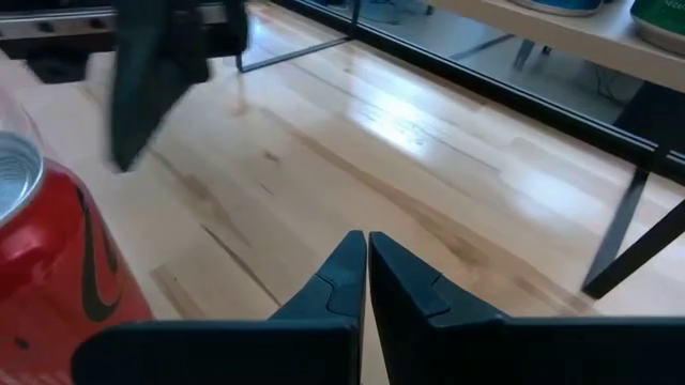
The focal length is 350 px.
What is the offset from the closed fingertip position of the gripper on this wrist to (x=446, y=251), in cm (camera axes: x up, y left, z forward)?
(-2.5, -6.5, 13.9)

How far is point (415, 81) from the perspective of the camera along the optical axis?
1.445 ft

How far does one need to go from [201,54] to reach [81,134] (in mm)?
208

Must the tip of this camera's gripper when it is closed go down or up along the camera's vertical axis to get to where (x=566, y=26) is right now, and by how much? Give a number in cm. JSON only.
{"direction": "up", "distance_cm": 10.3}

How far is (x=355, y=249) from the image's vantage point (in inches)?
3.52

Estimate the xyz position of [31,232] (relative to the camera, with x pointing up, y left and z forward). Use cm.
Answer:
(-1.1, 8.2, 9.2)

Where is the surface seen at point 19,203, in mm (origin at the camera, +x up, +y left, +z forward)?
(-3, 84, 90)

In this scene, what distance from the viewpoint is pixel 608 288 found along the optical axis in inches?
8.66

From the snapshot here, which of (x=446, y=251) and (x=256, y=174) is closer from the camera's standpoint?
(x=446, y=251)

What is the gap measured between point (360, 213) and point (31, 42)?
20.9cm

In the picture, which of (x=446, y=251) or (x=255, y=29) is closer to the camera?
(x=446, y=251)

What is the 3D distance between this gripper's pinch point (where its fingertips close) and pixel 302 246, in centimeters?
13.6

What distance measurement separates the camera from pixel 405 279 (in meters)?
0.073

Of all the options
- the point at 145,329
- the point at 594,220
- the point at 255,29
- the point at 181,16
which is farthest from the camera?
the point at 255,29

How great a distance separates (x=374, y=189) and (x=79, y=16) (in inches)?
8.30

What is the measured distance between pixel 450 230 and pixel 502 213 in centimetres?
5.4

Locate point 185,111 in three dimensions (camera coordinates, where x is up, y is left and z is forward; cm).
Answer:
(7.8, 15.3, 34.2)

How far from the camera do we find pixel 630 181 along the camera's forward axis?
0.332 meters

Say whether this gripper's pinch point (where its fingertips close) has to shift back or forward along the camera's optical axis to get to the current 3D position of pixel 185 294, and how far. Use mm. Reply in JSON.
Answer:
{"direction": "forward", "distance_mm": 95}

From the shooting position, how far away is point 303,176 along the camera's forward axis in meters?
0.290

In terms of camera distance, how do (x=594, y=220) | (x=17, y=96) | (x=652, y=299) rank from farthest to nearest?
(x=17, y=96) → (x=594, y=220) → (x=652, y=299)

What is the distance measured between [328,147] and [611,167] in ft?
0.934

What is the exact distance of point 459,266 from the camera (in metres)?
0.239

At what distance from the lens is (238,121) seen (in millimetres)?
339

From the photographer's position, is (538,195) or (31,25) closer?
(31,25)

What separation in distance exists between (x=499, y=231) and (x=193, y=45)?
240mm

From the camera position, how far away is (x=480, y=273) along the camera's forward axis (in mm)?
237
